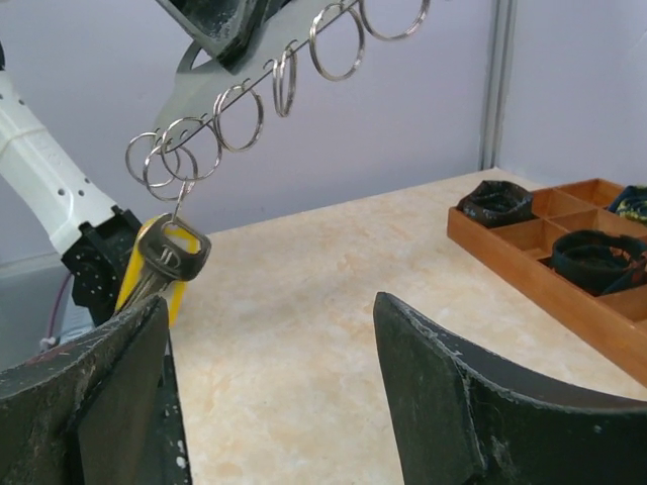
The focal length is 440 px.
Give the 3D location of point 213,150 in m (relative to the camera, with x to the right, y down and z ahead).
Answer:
(-0.194, -0.163, 0.758)

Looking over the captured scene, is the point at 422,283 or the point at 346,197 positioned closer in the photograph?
the point at 422,283

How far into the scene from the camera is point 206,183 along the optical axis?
0.779 metres

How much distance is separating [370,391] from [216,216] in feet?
1.642

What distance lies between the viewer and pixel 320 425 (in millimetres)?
389

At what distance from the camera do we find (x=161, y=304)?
13.4 centimetres

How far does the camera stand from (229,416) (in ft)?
1.317

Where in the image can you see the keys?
(158, 266)

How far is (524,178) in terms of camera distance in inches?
34.87

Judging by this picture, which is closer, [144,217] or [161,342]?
[161,342]

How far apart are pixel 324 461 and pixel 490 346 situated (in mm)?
218

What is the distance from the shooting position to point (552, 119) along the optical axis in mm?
821

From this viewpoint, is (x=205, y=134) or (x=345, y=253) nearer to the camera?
(x=345, y=253)

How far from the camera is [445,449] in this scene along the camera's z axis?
0.091m

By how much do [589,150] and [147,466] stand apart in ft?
2.619

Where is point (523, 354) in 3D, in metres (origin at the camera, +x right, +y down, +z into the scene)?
(0.200, 0.113, 0.458)

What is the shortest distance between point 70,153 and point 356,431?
0.609 m

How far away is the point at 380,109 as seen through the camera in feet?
2.800
